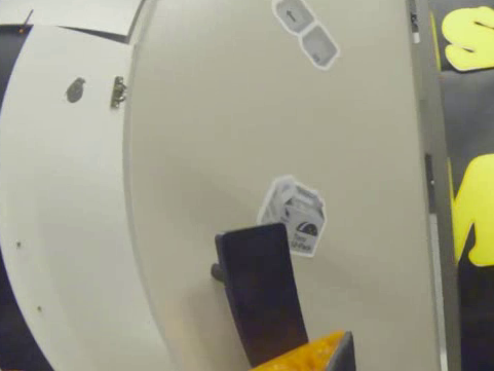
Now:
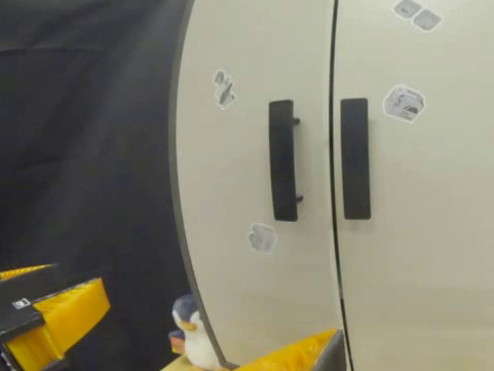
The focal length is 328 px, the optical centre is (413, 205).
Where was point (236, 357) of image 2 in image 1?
out of view
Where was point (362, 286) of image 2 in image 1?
out of view
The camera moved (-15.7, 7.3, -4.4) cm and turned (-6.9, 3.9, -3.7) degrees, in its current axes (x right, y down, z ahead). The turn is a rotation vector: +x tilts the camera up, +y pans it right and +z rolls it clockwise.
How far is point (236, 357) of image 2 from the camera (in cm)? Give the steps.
Same point in image 1: out of view, so can't triangulate
Estimated depth ≈ 45.5 cm
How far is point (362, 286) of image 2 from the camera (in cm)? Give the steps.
Same point in image 1: out of view, so can't triangulate
Estimated depth ≈ 40.2 cm
